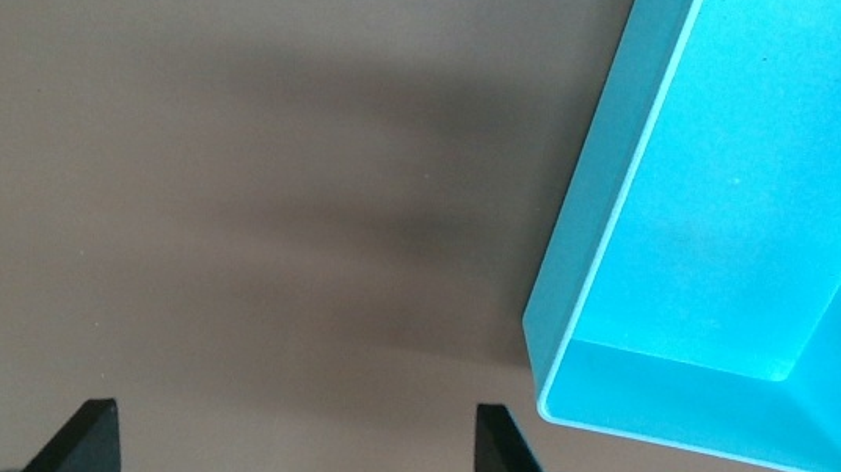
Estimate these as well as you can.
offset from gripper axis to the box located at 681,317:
11.0 inches to the right; 2.7 inches down
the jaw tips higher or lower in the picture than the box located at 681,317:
lower
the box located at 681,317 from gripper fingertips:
16.4 inches
